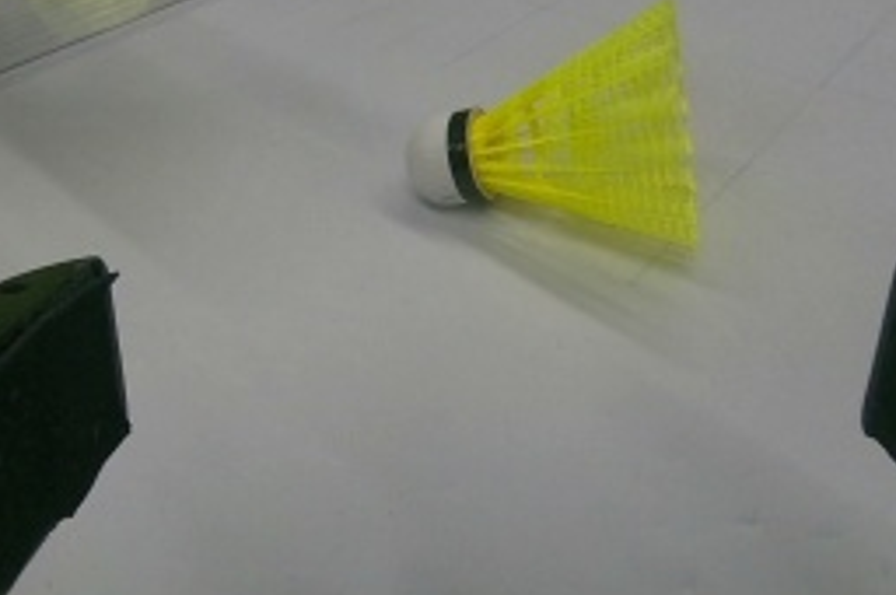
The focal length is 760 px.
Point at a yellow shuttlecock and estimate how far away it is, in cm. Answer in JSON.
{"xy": [582, 148], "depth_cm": 19.4}
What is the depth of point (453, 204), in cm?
22.0
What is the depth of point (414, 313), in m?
0.193
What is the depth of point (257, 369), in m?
0.182
